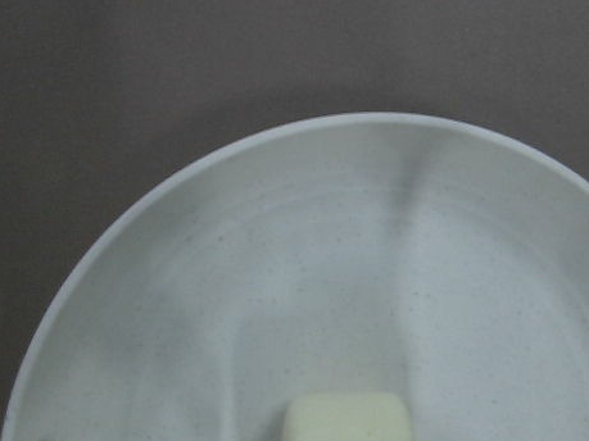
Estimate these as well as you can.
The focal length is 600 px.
| viewer distance to the spot at pixel (51, 383) | 16.7 cm |
| Euclidean the spot at pixel (51, 383)–the spot at pixel (567, 327) | 15.6 cm |
| the spot at pixel (149, 48) depth from viewpoint | 18.8 cm |
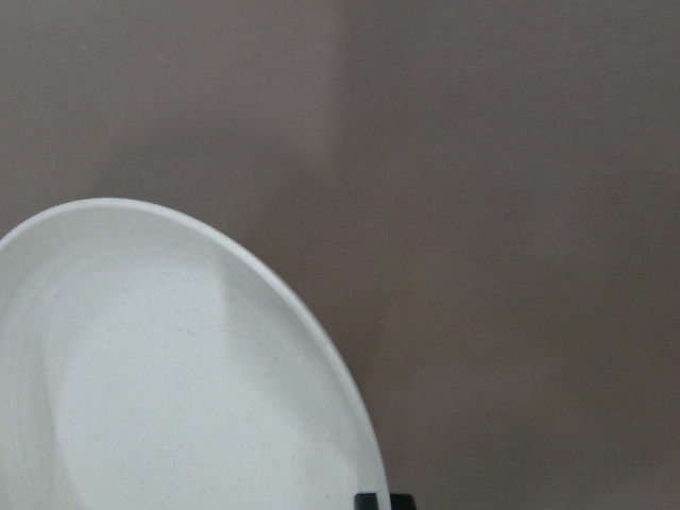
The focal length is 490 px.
| viewer distance to the spot at pixel (70, 377) | 20.7 cm |
| Euclidean the spot at pixel (69, 358)–the spot at pixel (268, 30) | 16.2 cm |
| the spot at pixel (107, 421) depth from viewpoint | 20.5 cm |
